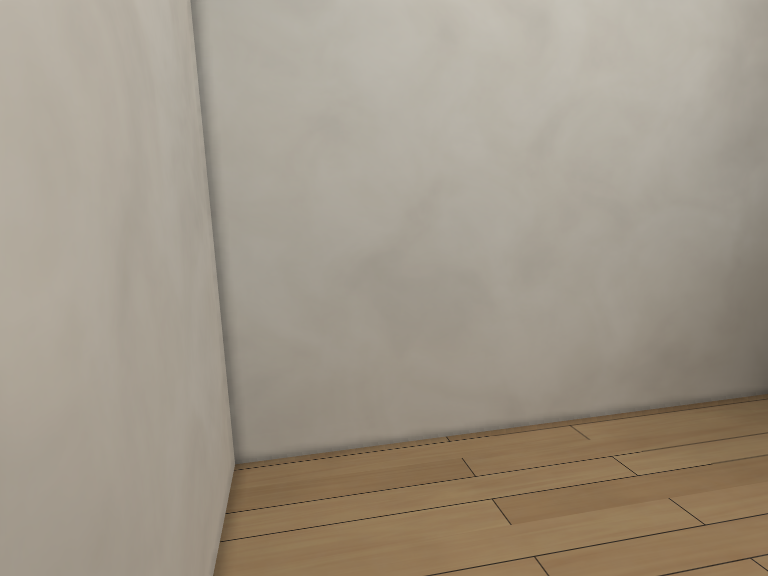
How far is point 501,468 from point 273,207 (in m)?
1.046

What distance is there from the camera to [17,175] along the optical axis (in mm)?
420

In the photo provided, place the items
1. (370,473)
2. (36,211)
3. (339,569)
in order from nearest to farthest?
(36,211) → (339,569) → (370,473)

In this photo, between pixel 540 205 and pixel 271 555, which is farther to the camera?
pixel 540 205

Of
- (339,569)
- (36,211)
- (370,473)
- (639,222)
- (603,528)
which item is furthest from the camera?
(639,222)

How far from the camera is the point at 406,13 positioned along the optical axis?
60.82 inches

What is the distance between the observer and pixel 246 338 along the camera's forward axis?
1.587 m

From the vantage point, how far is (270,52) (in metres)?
1.487

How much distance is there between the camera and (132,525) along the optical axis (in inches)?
24.93

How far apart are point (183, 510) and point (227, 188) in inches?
36.61

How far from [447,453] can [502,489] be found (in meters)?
0.257

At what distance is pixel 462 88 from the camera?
1.609 metres

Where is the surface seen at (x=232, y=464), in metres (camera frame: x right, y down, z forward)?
(-0.468, 0.546, 1.576)

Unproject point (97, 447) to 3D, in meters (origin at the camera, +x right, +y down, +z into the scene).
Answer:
(-0.305, 0.170, 0.543)

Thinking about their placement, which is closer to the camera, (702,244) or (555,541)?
(555,541)

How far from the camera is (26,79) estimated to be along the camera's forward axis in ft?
1.469

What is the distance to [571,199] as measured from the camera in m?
1.731

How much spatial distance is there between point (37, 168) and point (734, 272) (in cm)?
216.4

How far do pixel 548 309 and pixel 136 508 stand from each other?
1.444 metres

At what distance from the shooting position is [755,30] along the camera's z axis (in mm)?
1776

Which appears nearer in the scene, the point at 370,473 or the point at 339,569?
the point at 339,569

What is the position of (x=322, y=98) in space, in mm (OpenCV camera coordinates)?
(-185, -570, 1532)

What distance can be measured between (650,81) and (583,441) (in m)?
1.231
